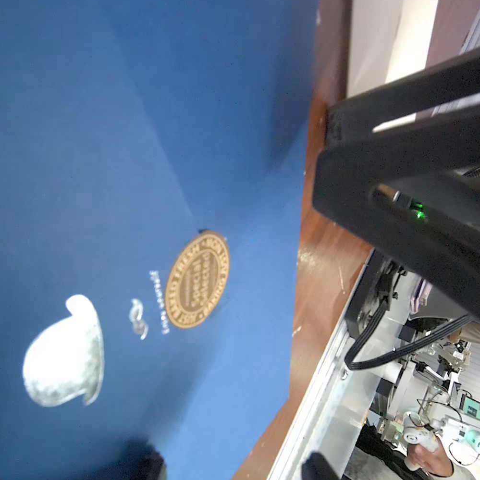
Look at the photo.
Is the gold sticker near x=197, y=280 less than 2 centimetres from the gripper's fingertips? no
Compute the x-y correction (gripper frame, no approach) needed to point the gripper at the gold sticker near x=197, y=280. left: 0.9 centimetres, up: 4.5 centimetres
